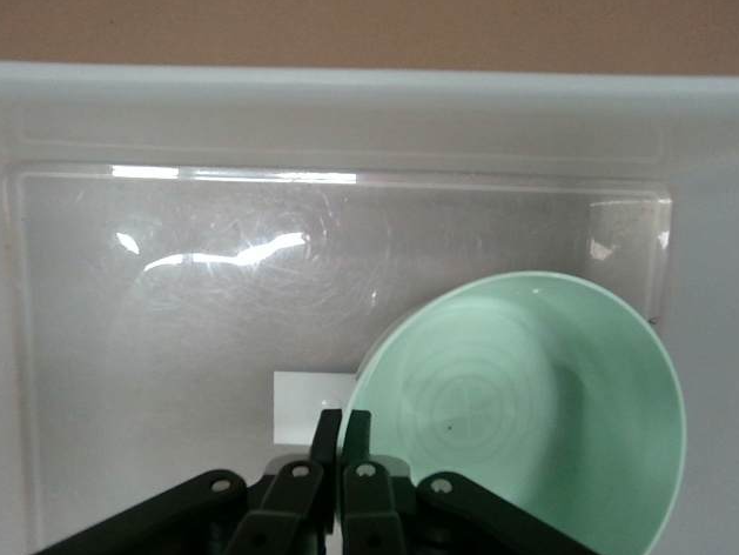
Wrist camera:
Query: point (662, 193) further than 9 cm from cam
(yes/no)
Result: Yes
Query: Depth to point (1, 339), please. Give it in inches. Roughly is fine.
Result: 8 in
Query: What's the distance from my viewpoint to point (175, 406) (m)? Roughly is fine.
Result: 0.21 m
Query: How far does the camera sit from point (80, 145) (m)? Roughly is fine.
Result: 0.19 m
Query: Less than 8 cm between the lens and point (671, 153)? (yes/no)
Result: No
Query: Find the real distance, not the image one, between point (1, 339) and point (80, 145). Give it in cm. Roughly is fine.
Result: 9 cm
